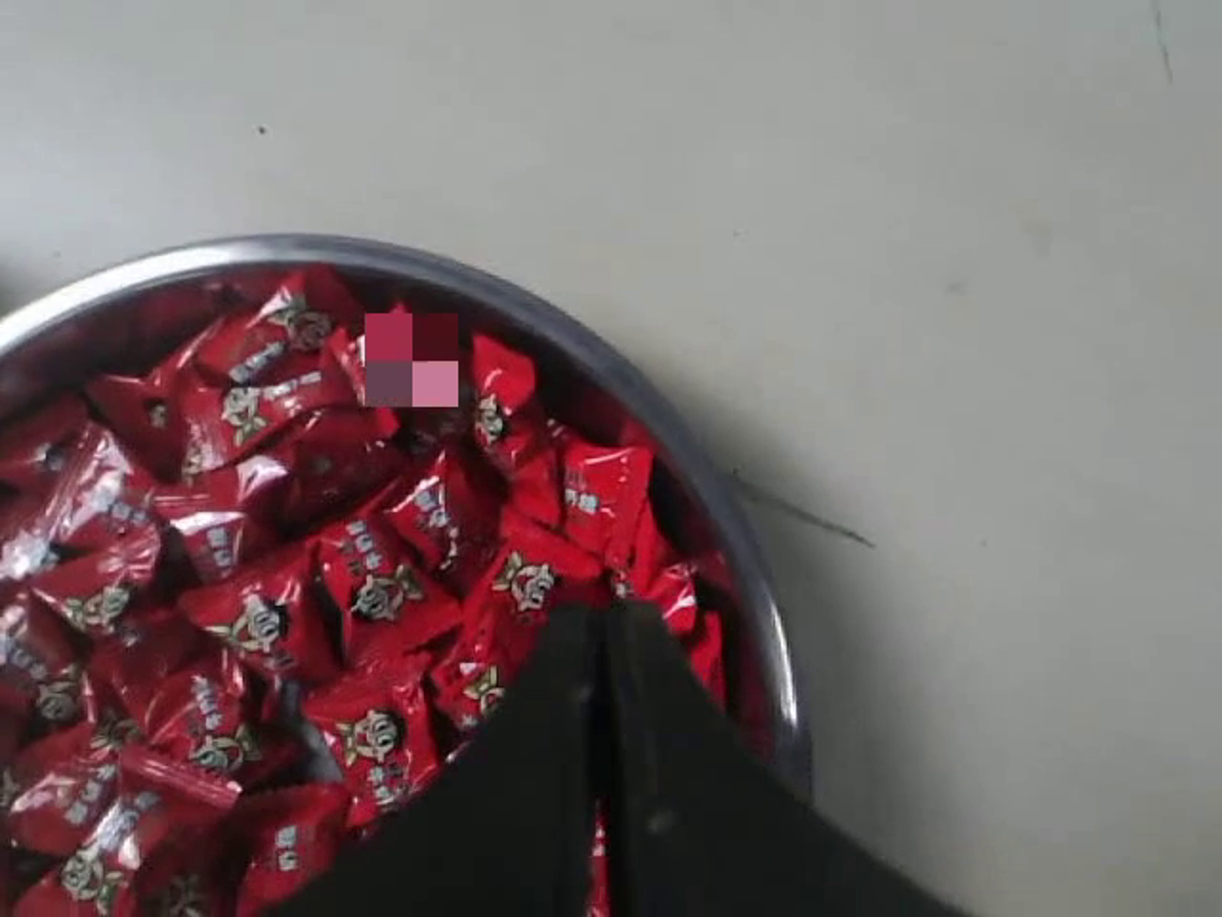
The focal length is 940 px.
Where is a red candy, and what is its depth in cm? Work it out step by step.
Location: (264, 610)
Edge pixels: (240, 572), (285, 675)
Size in the image = √((285 − 240)² + (675 − 572)²) = 112 px
True size ≈ 2.7 cm
Distance from the camera = focal length × true size / size in the image = 940 × 2.7 / 112 = 22.7 cm
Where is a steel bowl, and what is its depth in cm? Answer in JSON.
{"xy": [100, 323], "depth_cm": 22.5}
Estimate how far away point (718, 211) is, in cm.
25.8
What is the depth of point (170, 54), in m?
0.272
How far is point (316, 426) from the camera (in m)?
0.216
